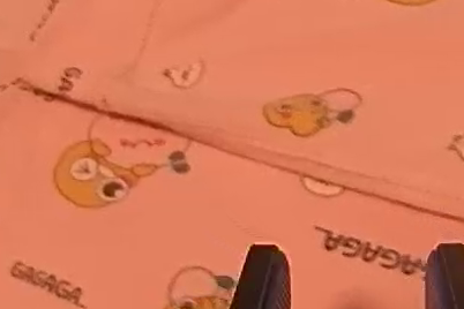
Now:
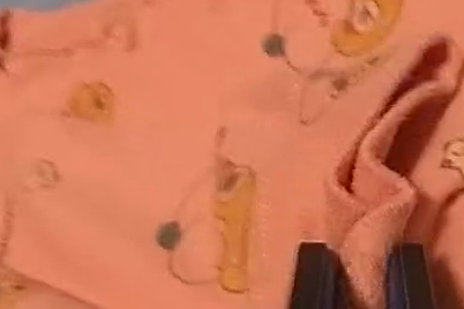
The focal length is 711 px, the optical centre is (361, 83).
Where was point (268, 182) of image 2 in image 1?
out of view
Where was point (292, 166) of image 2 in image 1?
out of view
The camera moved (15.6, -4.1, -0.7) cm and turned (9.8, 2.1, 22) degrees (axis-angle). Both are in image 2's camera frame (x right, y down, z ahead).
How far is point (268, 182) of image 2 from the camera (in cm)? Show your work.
In image 1: out of view, so can't triangulate
Depth by eye ≈ 17.0 cm
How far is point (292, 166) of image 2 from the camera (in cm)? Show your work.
In image 1: out of view, so can't triangulate
Depth by eye ≈ 16.9 cm
